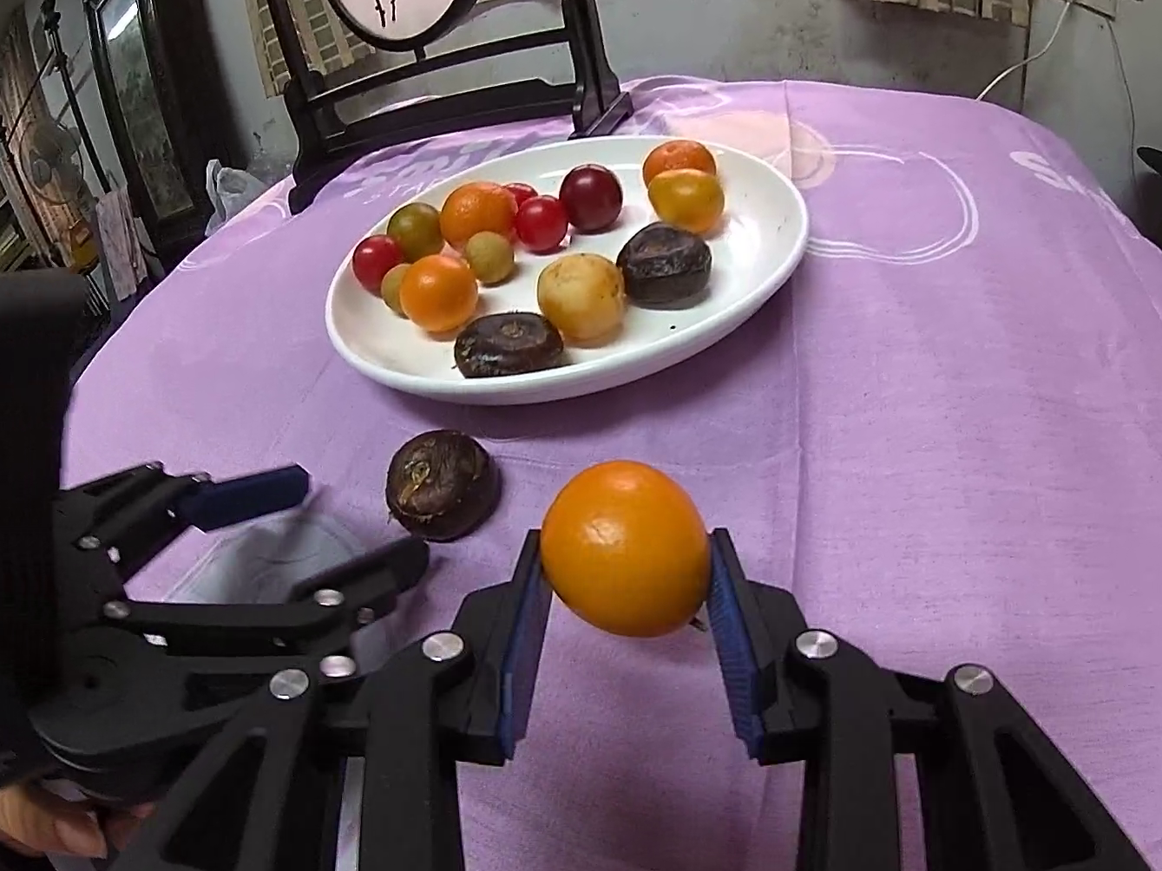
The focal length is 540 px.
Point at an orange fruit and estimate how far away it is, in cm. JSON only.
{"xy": [624, 547], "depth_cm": 9.9}
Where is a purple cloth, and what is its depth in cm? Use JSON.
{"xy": [942, 409], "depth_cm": 17.7}
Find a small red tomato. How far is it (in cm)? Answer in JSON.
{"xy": [518, 193], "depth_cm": 30.6}
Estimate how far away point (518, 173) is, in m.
0.34
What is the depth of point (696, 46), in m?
0.85
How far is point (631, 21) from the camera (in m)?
0.84
